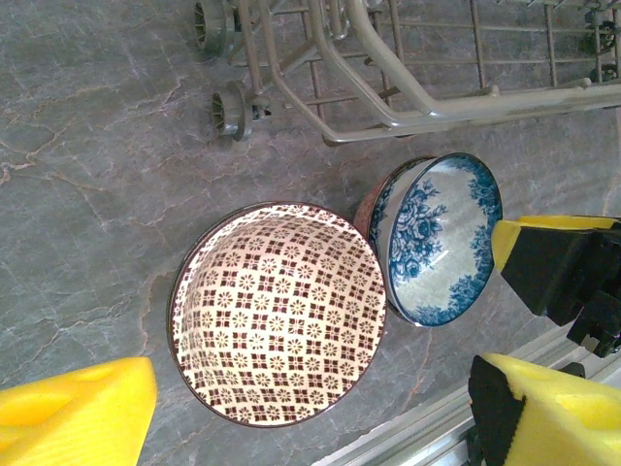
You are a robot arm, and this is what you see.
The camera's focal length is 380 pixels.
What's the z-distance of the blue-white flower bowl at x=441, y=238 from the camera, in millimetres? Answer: 295 mm
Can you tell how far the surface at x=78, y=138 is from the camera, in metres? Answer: 0.211 m
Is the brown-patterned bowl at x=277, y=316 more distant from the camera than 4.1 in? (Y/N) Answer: Y
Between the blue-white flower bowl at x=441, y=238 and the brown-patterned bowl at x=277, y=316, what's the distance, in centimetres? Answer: 14.2 cm
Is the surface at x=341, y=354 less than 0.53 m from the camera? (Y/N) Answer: Y
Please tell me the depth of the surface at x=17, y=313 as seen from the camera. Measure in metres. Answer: 0.199 m
